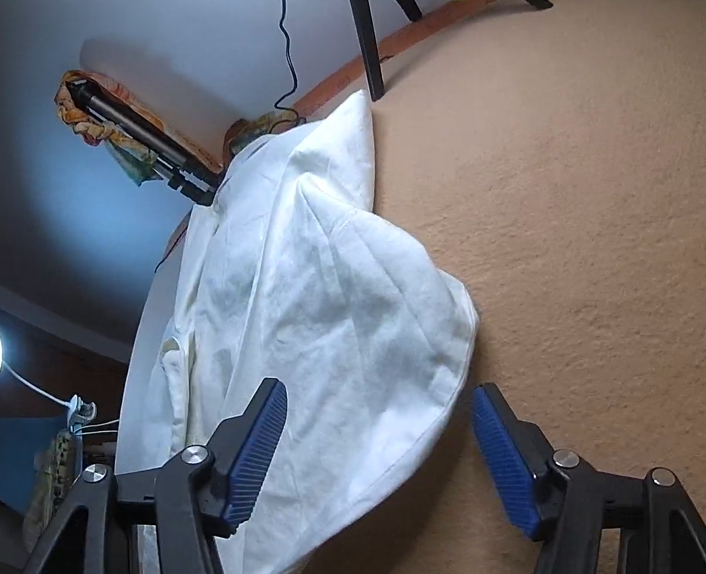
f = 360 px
<question>Find the distance between the surface at column 465, row 399 and the camera.</question>
<answer>About 133 mm.</answer>
<question>Find the distance between the surface at column 400, row 503 and the camera.</question>
<answer>About 130 mm.</answer>
<question>Find the distance between the surface at column 517, row 185 and the camera.</question>
<answer>About 159 mm.</answer>
